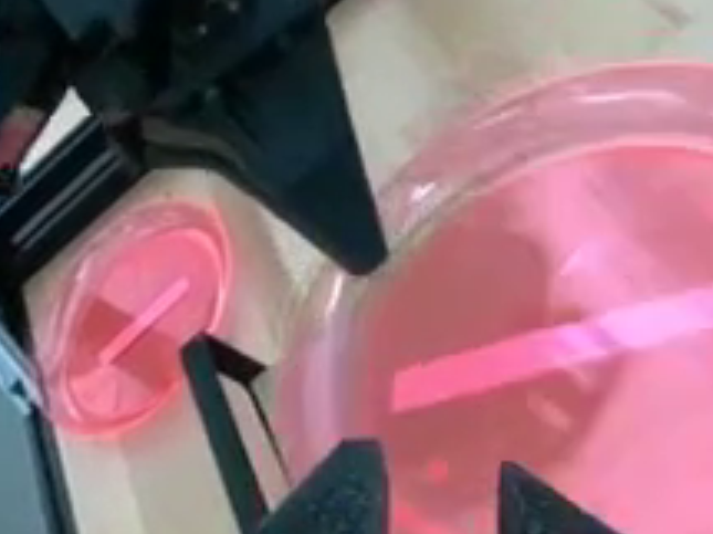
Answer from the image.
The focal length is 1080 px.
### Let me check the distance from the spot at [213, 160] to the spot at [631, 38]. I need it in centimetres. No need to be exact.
Approximately 30 centimetres.

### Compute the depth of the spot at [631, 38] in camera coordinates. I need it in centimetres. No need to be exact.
53 centimetres from the camera.

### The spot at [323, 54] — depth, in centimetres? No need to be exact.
30 centimetres from the camera.

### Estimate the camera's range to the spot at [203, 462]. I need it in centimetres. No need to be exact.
Roughly 56 centimetres.

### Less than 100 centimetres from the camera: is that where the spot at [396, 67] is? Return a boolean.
True

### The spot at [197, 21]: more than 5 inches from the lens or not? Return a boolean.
True

